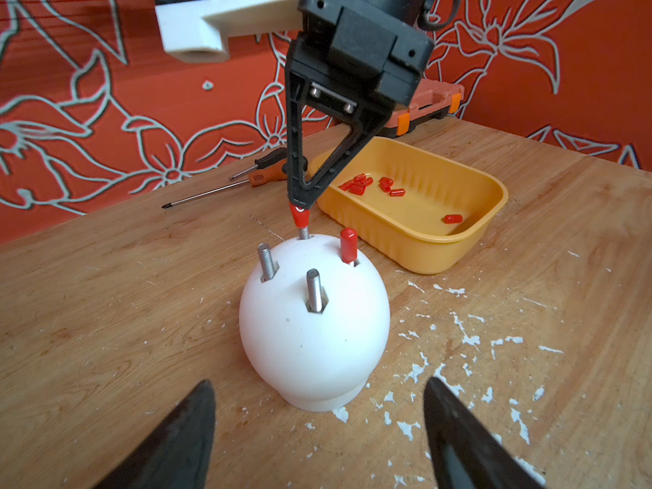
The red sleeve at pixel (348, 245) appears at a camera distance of 19.1 cm.
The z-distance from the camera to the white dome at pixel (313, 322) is 17.5 cm.
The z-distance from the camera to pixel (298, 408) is 23.1 cm.
